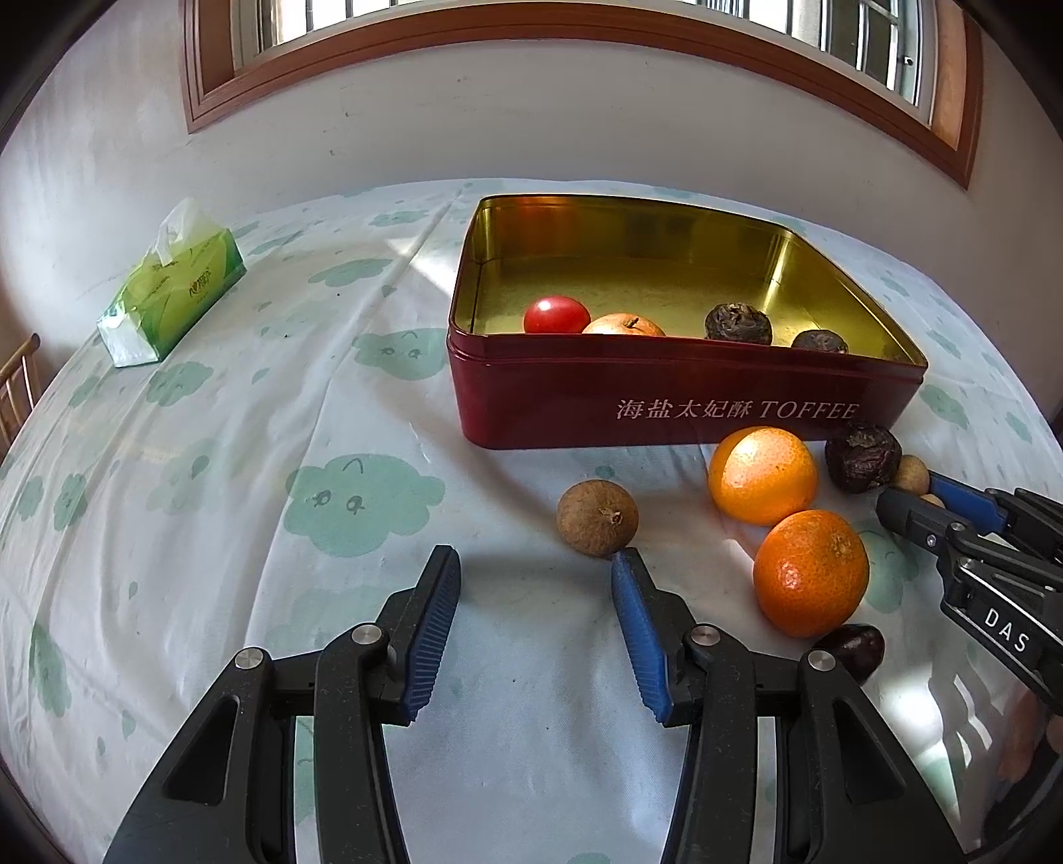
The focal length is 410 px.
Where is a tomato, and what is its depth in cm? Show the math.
Position in the image: (551, 313)
Edges: (524, 314), (589, 314)
Size in the image = 589 − 524 = 65 px
Real size ≈ 3.0 cm
Depth = focal length × real size / size in the image = 410 × 3.0 / 65 = 18.9 cm
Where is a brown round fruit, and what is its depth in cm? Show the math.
Position in the image: (596, 511)
Edges: (562, 536), (632, 498)
Size in the image = √((632 − 562)² + (536 − 498)²) = 80 px
Real size ≈ 2.5 cm
Depth = focal length × real size / size in the image = 410 × 2.5 / 80 = 12.8 cm
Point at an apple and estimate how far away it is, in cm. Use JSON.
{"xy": [622, 322], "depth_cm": 16.0}
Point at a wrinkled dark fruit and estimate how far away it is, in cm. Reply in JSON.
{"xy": [862, 457], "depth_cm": 13.1}
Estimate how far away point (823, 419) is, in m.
0.155
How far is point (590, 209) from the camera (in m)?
0.245
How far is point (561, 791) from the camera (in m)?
0.083
